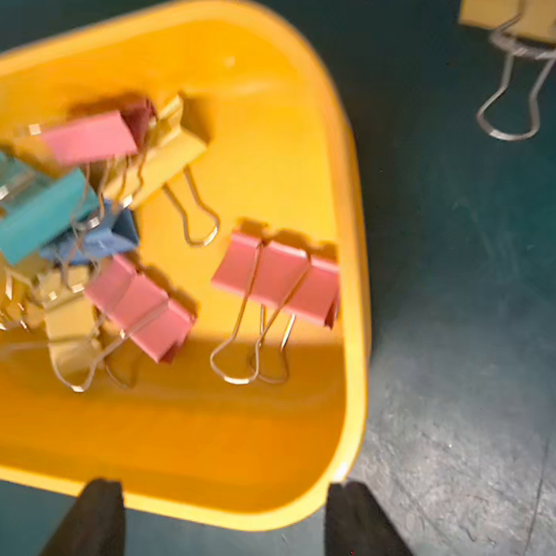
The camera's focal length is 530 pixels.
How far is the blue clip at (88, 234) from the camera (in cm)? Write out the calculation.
Actual size ≈ 5.3 cm
Endpoints: (41, 248), (135, 222)
Size in the image = sqrt((135 - 41)^2 + (248 - 222)^2) = 98 px
Distance from the camera = focal length * actual size / size in the image = 530 * 5.3 / 98 = 28.7 cm
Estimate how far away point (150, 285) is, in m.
0.260
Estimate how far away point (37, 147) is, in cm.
29.5
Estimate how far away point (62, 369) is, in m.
0.281
